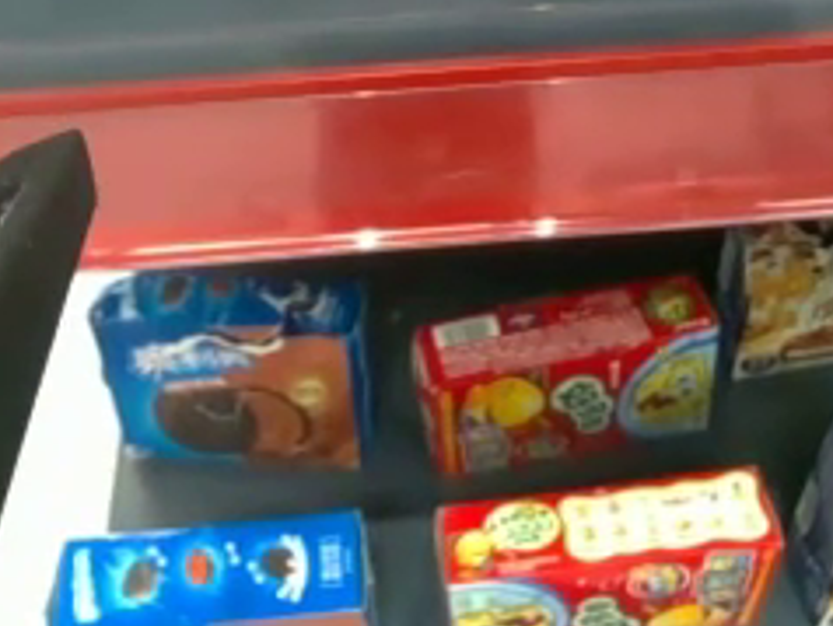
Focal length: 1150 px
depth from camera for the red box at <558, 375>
Roughly 0.549 metres.

